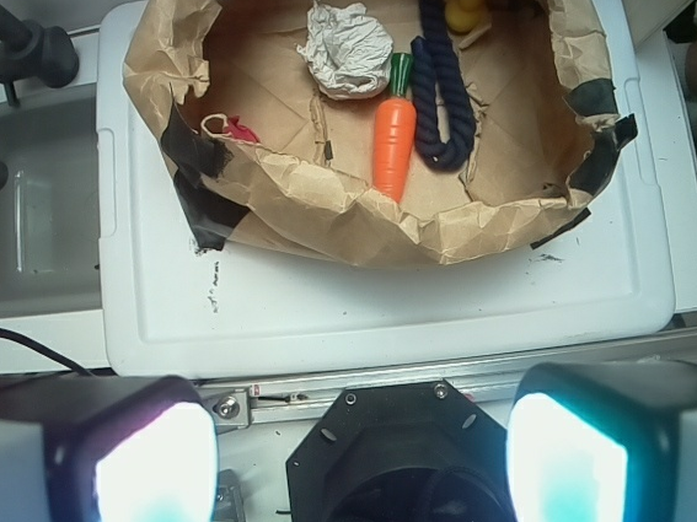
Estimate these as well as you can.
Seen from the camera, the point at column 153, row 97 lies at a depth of 202 mm.
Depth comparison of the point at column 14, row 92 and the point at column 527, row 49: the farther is the point at column 14, row 92.
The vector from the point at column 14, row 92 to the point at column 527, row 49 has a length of 441 mm.
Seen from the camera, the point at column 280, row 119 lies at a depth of 305 mm.
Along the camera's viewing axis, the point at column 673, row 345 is 302 mm out.
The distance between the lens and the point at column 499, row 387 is 298 mm.
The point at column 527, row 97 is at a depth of 291 mm.
